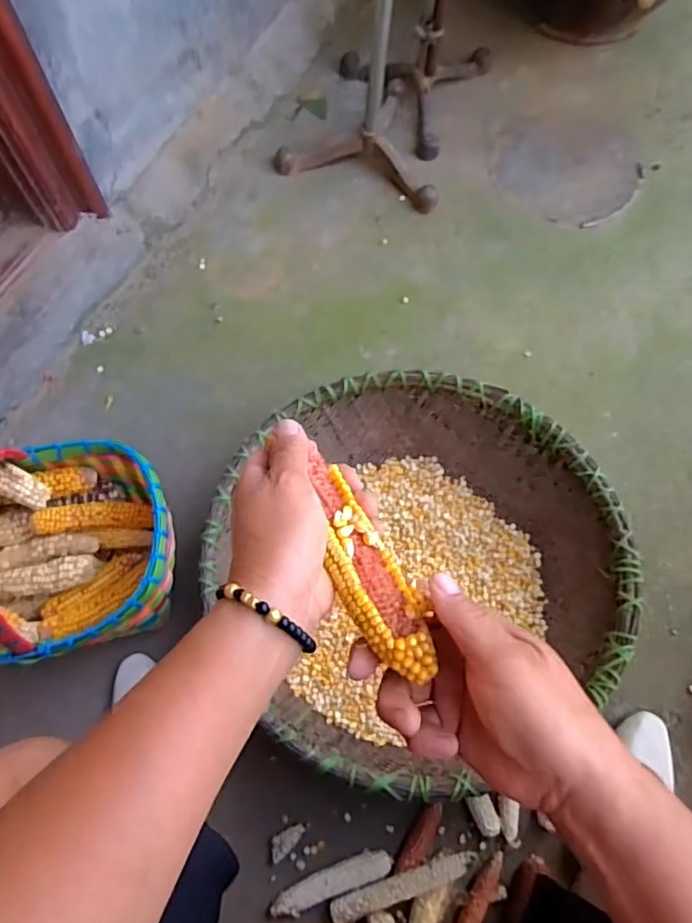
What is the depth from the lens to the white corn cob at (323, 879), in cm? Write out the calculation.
Edges: (269, 912), (390, 856)
Real size parallel to the image plane ≈ 15.9 cm
Size in pixels = √((390 − 269)² + (912 − 856)²) = 133 px
Focal length ≈ 590 px
Distance = focal length × real size ÷ size in pixels = 590 × 15.9 ÷ 133 = 70.5 cm
